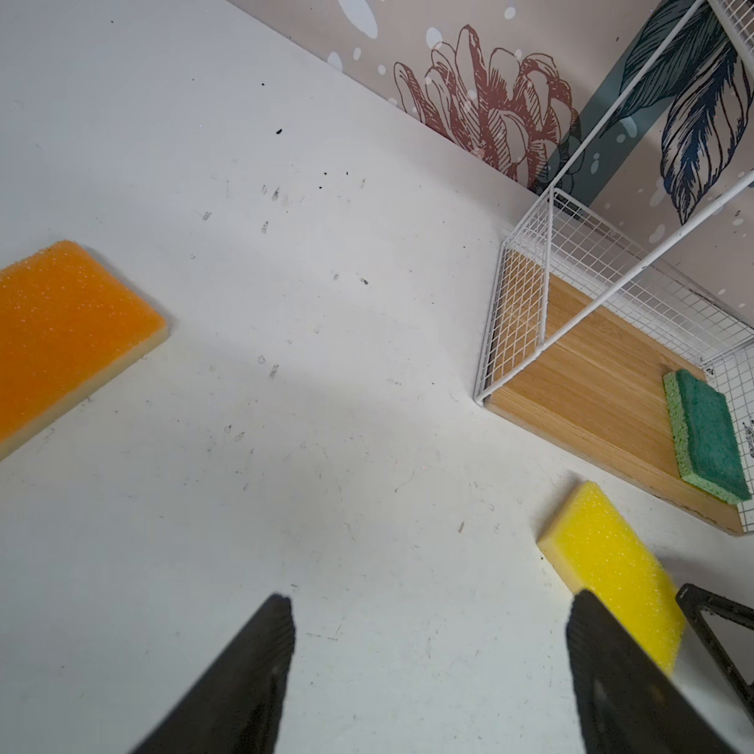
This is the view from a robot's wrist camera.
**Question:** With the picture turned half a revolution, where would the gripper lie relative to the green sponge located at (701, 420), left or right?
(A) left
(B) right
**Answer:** (B)

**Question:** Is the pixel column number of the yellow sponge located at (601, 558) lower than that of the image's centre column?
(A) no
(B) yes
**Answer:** (A)

